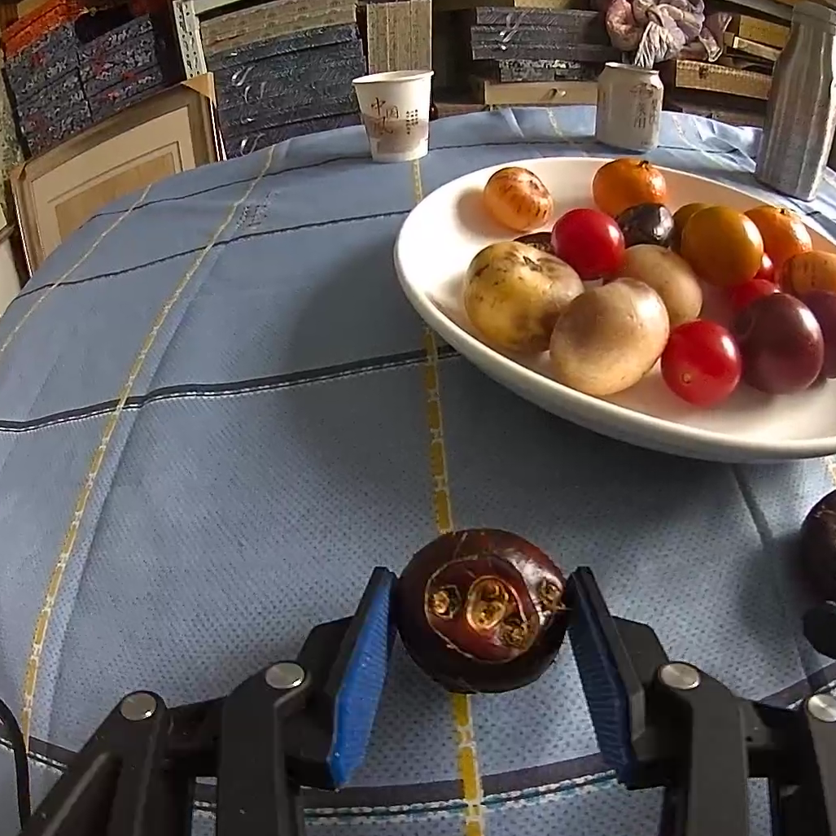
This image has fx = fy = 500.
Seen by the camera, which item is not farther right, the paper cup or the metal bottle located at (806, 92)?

The paper cup.

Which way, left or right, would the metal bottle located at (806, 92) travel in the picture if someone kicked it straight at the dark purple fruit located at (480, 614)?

Left.

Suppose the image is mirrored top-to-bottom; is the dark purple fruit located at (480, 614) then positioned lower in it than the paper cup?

No.

